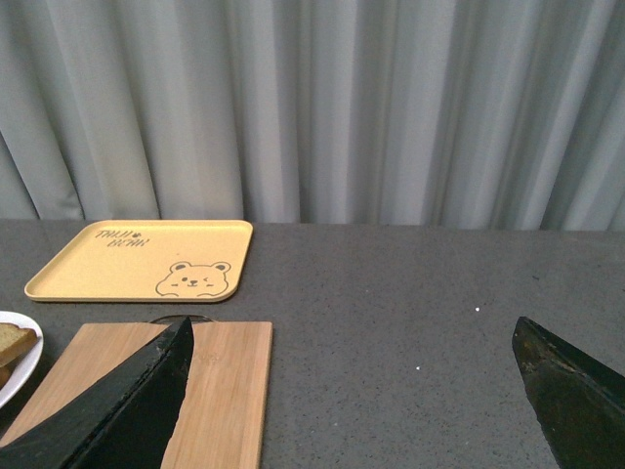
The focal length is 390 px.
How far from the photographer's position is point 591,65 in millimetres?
590

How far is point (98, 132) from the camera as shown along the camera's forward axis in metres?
0.65

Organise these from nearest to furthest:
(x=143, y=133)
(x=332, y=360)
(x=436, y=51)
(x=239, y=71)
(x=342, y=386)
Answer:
1. (x=342, y=386)
2. (x=332, y=360)
3. (x=436, y=51)
4. (x=239, y=71)
5. (x=143, y=133)

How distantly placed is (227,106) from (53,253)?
0.39m

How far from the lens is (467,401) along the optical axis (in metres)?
0.41

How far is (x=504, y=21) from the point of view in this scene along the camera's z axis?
0.58 m

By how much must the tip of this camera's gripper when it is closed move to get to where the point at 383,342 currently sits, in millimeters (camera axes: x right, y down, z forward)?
(79, 105, 381)

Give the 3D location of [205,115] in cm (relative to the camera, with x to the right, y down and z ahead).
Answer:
(-17.9, -20.6, 64.6)

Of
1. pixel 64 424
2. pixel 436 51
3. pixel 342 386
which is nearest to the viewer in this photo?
pixel 64 424

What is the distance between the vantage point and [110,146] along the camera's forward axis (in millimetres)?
664

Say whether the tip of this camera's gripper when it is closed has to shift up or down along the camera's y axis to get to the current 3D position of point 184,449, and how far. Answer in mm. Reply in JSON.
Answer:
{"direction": "down", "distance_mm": 166}

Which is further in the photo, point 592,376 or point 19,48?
point 19,48

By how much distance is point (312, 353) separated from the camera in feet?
1.53

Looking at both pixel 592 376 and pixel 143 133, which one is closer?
pixel 592 376

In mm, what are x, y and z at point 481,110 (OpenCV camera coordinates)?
(289, -220, 661)

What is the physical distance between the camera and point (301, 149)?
715 millimetres

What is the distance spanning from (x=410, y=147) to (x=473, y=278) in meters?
0.25

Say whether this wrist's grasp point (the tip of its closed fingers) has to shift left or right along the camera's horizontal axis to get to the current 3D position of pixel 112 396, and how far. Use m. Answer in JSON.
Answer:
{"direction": "left", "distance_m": 0.044}

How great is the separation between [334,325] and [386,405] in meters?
0.13

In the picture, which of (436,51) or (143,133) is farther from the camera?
(143,133)

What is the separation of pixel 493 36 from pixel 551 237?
1.200ft

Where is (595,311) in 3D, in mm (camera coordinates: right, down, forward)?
(390, 99, 531)

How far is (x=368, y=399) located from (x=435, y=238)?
37.9 cm

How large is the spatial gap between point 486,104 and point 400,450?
0.56 m

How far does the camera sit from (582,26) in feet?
1.87

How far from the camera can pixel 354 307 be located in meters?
0.54

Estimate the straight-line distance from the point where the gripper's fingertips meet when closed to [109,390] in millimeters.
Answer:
54
